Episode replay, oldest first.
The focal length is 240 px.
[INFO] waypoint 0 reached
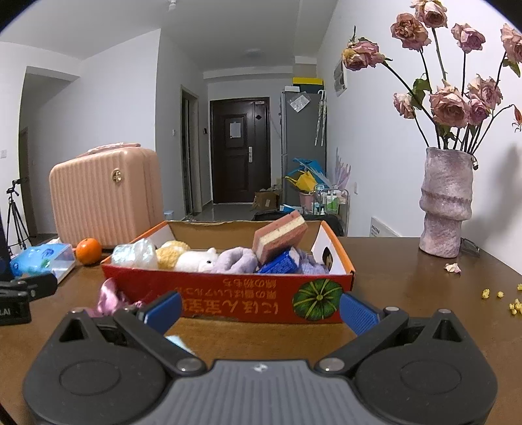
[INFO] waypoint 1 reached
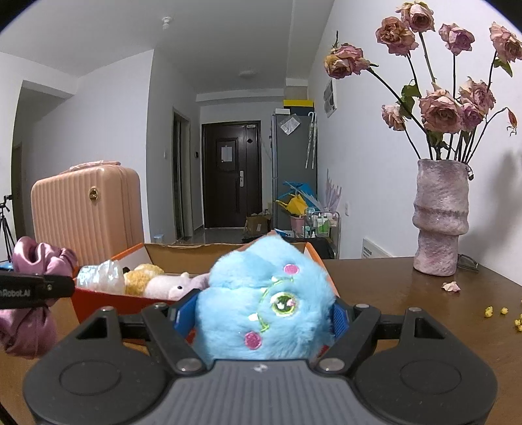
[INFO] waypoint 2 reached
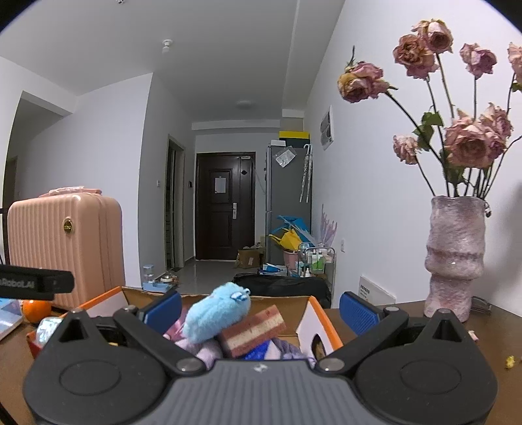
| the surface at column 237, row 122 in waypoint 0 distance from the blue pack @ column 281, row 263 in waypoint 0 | 183.1 inches |
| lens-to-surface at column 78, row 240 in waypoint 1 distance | 16.7 inches |
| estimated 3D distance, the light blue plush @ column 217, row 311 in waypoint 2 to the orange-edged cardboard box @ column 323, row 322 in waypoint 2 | 5.1 inches |
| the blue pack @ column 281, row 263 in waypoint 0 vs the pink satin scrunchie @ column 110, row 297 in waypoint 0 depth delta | 2.8 inches |
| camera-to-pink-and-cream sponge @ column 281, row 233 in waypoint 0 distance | 12.6 inches |
